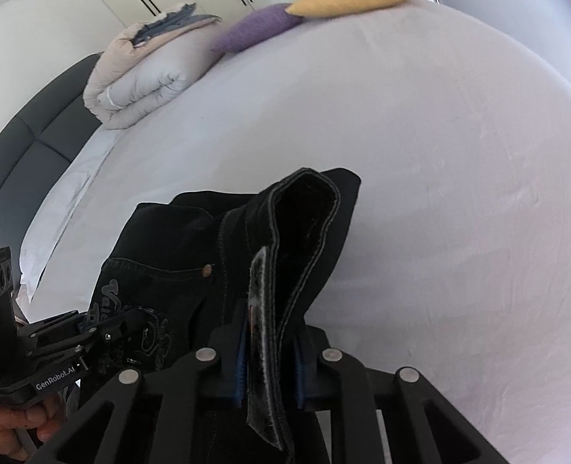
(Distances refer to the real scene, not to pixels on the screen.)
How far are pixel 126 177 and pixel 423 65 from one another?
64.6 centimetres

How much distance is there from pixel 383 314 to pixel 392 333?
0.040ft

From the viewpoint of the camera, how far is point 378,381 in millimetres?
68

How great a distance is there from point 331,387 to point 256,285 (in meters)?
0.049

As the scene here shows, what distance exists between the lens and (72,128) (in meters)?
1.115

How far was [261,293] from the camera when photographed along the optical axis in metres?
0.096

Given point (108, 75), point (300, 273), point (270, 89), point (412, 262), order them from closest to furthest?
1. point (300, 273)
2. point (412, 262)
3. point (270, 89)
4. point (108, 75)

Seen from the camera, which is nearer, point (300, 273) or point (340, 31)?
point (300, 273)

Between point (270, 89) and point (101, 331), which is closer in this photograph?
point (101, 331)

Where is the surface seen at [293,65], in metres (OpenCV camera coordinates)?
(0.021, -0.333, 0.439)

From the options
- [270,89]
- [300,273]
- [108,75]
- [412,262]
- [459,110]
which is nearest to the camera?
[300,273]

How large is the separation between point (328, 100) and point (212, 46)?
885 millimetres

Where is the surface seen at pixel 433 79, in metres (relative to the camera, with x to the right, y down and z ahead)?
(0.172, -0.174, 0.221)

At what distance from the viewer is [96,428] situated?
0.131 ft

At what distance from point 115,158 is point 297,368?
1024mm

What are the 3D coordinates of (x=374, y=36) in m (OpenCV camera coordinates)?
(0.179, -0.377, 0.371)

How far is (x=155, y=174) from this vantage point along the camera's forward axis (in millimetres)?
425

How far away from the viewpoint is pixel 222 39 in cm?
80.2

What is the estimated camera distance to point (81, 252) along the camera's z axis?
1.415ft

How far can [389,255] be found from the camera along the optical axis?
149 millimetres

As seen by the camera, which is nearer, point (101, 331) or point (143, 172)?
point (101, 331)

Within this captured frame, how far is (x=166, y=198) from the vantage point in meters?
0.336

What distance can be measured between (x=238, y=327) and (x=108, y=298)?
184mm
